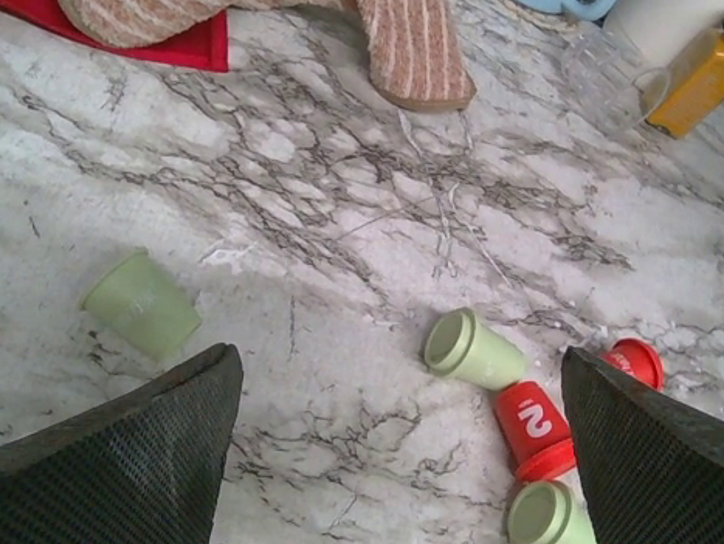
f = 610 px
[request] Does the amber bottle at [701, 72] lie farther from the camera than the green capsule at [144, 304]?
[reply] Yes.
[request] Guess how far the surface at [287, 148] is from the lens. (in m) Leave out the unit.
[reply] 0.343
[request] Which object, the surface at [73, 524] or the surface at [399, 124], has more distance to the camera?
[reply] surface at [399, 124]
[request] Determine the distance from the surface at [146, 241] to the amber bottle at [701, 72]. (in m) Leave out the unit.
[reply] 0.451
